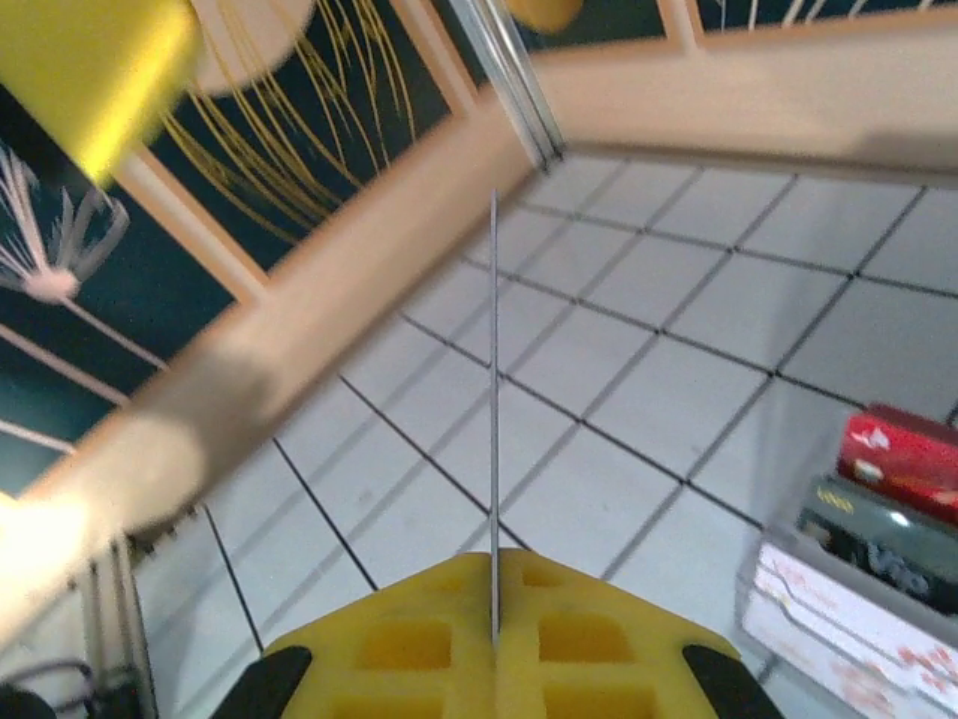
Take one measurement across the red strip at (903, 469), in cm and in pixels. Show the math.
Physical size ≈ 3.9 cm
Endpoints: (891, 497), (926, 420)
Size in the image = √((926 − 891)² + (497 − 420)²) = 85 px
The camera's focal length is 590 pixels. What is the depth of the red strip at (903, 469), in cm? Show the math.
Distance from the camera = focal length × physical size / size in the image = 590 × 3.9 / 85 = 27.1 cm
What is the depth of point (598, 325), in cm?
52.2
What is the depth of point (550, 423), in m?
0.475
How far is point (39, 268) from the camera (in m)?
0.558
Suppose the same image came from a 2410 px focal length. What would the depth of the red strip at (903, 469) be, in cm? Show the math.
Distance from the camera = focal length × physical size / size in the image = 2410 × 3.9 / 85 = 110.6 cm
